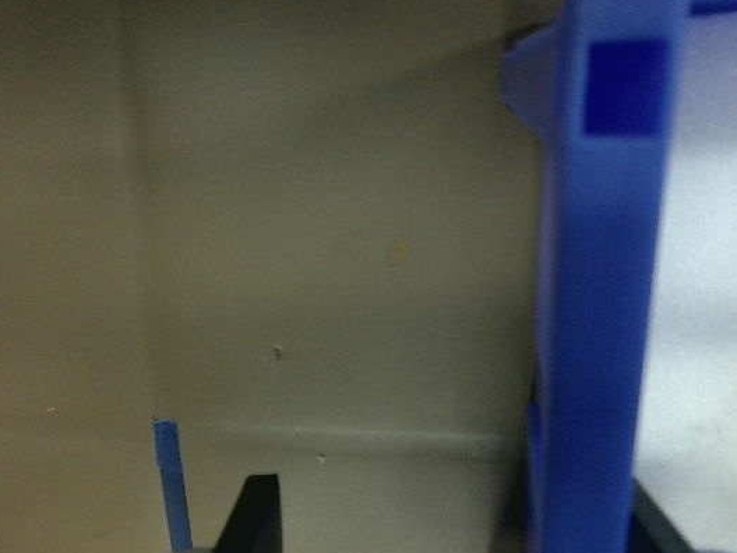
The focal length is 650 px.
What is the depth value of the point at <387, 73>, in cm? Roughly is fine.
19 centimetres.
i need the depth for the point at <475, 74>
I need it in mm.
Maybe 183 millimetres.
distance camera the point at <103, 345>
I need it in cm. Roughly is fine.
It's roughly 24 centimetres from the lens.
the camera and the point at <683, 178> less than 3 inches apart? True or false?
false
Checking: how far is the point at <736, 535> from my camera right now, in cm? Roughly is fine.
Looks like 21 centimetres.
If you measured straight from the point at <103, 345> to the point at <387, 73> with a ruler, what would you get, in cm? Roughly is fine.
It's about 14 centimetres.
